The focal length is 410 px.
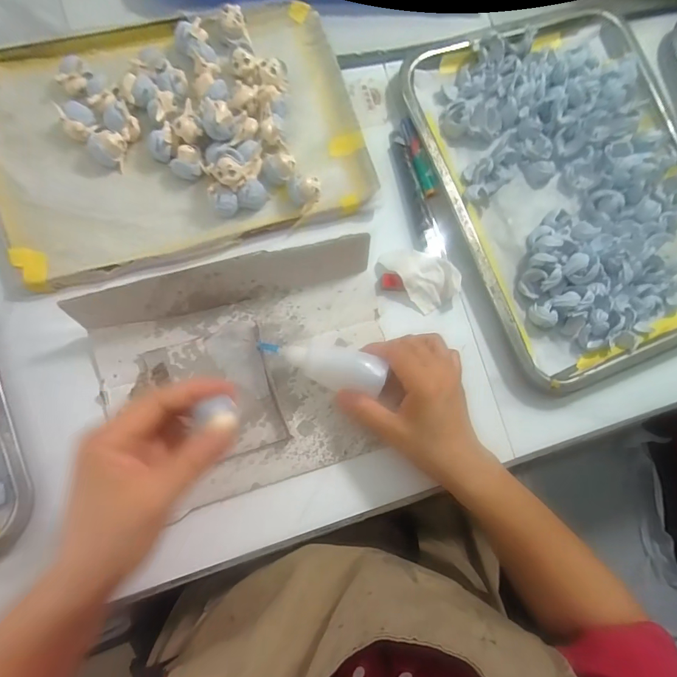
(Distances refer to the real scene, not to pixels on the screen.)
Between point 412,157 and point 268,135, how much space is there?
13.4 centimetres

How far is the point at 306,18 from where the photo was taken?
426 millimetres

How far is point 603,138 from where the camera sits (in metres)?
0.414

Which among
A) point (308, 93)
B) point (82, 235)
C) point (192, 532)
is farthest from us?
point (308, 93)

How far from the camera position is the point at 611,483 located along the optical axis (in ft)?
2.285

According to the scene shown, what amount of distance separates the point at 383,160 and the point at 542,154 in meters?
0.156

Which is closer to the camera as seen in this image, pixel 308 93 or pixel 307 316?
pixel 307 316

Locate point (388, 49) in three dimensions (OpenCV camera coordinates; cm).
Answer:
(5.0, -27.5, 43.5)

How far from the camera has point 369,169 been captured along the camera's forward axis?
1.296 feet

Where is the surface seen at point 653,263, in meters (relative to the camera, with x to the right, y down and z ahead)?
(0.299, -0.068, 0.390)

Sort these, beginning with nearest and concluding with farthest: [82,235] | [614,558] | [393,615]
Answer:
[393,615]
[82,235]
[614,558]

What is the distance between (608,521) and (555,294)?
579 mm

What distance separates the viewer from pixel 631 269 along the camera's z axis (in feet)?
1.257

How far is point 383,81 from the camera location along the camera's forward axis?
1.409ft

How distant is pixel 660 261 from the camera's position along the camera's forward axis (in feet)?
1.286

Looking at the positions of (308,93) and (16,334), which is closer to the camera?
(16,334)

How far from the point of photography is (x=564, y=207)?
1.320ft

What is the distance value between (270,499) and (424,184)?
1.036 feet

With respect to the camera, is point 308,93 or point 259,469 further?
point 308,93

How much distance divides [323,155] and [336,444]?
26.0cm

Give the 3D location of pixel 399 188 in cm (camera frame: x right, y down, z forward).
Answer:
(5.8, -13.7, 40.5)

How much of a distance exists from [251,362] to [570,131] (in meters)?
0.373

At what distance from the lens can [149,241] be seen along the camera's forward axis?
0.364 metres
